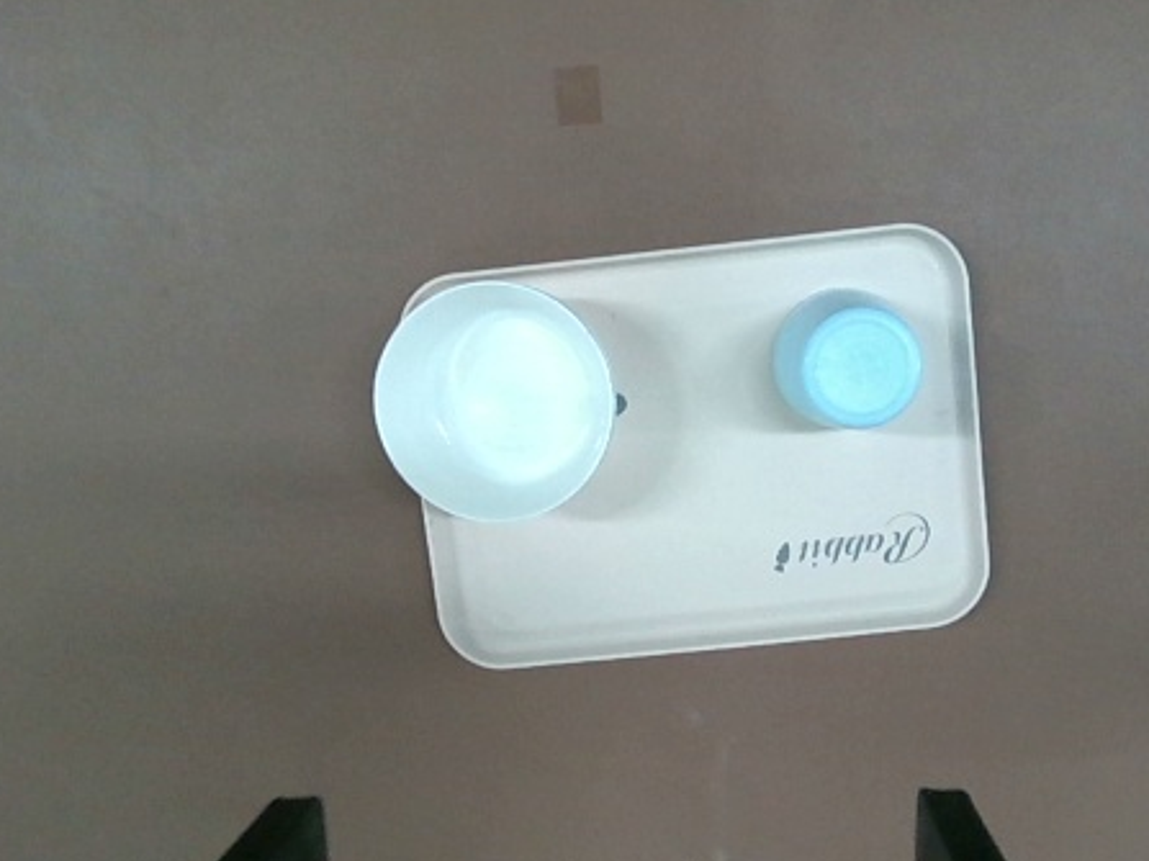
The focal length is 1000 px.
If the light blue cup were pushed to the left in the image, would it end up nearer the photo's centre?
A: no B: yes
B
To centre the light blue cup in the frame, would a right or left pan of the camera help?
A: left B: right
B
